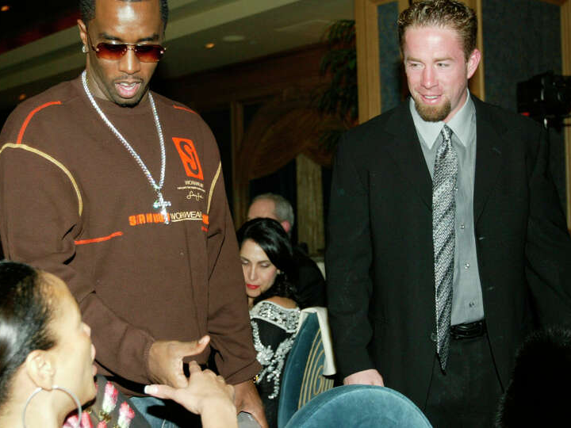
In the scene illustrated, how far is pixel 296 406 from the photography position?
2512mm

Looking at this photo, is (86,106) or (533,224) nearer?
(86,106)

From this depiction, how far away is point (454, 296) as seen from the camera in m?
1.89

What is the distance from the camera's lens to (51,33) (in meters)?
8.59

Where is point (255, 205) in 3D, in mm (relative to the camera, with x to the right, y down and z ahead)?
(-200, -56, 4667)

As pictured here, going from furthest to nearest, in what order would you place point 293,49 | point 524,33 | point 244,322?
1. point 293,49
2. point 524,33
3. point 244,322

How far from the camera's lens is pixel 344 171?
195 centimetres

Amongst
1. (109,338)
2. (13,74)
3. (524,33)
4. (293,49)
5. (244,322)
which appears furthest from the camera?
(13,74)

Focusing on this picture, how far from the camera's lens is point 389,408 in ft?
4.14

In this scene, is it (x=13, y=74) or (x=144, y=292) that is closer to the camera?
(x=144, y=292)

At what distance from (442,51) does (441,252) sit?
0.53 metres

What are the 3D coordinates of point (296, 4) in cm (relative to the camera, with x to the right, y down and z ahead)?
(10, -185, 614)

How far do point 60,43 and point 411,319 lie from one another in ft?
24.5

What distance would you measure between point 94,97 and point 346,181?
29.4 inches

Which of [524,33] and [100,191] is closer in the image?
[100,191]

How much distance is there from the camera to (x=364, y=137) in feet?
6.44

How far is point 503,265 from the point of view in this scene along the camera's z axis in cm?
189

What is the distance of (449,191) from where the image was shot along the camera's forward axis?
1.88 metres

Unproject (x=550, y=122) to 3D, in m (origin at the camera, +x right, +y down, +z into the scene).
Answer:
(1.86, -0.64, 4.89)

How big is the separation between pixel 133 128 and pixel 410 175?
789mm

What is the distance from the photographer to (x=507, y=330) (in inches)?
74.2

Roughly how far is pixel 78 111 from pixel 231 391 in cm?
66

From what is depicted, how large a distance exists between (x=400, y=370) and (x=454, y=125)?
70 cm
